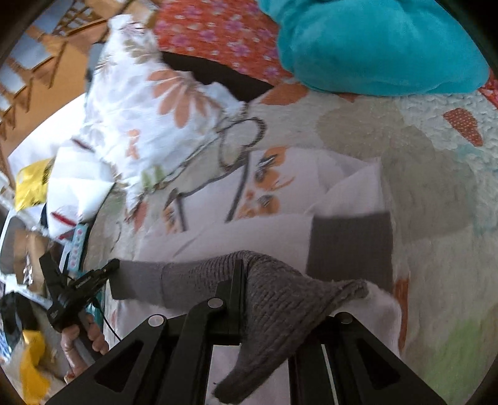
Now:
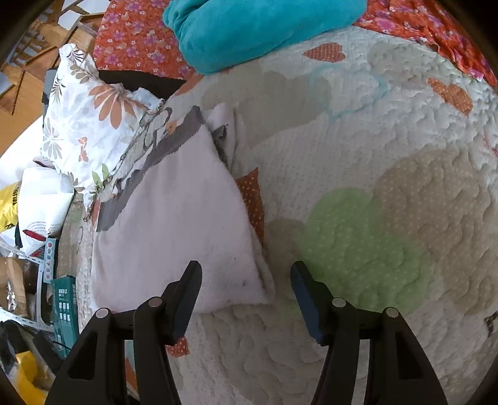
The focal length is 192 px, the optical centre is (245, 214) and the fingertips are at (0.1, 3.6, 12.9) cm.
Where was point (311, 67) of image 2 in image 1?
[456, 142]
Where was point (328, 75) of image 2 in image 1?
[472, 165]
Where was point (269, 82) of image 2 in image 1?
[415, 142]
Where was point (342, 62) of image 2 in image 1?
[481, 150]
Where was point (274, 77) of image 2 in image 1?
[420, 137]
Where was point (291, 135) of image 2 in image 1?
[445, 244]
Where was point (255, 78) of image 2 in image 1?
[395, 127]
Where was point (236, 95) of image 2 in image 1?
[373, 143]
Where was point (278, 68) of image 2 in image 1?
[420, 125]
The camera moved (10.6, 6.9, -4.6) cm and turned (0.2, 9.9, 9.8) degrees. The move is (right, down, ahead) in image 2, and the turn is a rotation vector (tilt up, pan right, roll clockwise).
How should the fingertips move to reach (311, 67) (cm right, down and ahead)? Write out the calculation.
Match in image 1: (456, 142)
Lens distortion: too large to triangulate
Depth by eye ≈ 17.3 cm
Right of the camera ≈ 8.0 cm
Down from the camera ≈ -18.0 cm
Offset = (right, down, depth) − fingertips = (8.0, -18.0, 17.3) − (0.1, 3.6, 12.9) = (7.9, -21.6, 4.4) cm
Is that point where the fingertips would close? no
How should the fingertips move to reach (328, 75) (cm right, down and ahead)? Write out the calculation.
Match in image 1: (472, 165)
Lens distortion: too large to triangulate
Depth by eye ≈ 15.8 cm
Right of the camera ≈ 9.3 cm
Down from the camera ≈ -15.6 cm
Offset = (right, down, depth) − fingertips = (9.3, -15.6, 15.8) − (0.1, 3.6, 12.9) = (9.2, -19.2, 2.9) cm
Is that point where the fingertips would close? no
